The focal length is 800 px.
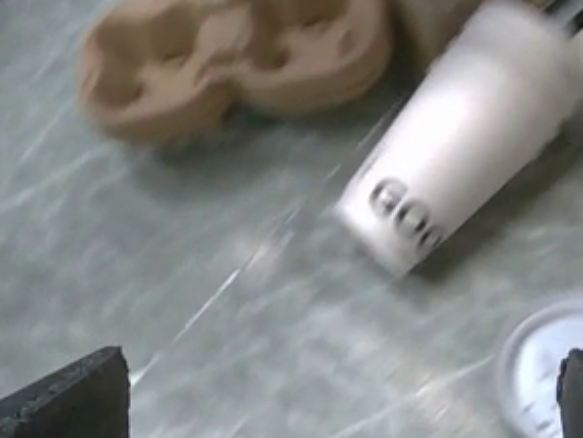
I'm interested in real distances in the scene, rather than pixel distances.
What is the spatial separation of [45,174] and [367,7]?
279 mm

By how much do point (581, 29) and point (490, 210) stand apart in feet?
0.455

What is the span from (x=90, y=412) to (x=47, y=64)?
60.2 cm

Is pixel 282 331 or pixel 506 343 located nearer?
pixel 506 343

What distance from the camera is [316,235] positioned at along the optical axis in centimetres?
54.1

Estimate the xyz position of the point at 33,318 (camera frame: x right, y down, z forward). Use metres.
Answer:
(-0.179, 0.071, 0.579)

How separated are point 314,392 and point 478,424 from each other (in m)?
0.102

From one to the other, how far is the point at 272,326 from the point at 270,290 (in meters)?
0.026

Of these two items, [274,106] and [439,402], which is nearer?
[439,402]

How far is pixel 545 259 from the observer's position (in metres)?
0.485

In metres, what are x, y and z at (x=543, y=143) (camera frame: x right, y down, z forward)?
(0.157, -0.047, 0.490)

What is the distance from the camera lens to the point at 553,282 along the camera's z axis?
0.478m

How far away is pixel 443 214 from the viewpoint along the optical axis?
1.523 ft

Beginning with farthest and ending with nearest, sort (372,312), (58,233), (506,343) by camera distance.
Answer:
(58,233)
(372,312)
(506,343)

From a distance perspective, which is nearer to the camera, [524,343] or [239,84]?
[524,343]

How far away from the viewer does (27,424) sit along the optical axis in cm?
10.9

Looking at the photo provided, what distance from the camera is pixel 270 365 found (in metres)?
0.508

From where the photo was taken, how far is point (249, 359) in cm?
51.5

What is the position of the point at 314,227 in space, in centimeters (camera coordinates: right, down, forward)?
(1.7, 0.6, 54.5)

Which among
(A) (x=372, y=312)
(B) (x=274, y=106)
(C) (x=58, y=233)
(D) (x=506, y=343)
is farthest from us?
(C) (x=58, y=233)

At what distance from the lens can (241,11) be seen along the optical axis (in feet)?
1.851

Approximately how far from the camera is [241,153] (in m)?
0.589

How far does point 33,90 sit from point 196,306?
256 millimetres
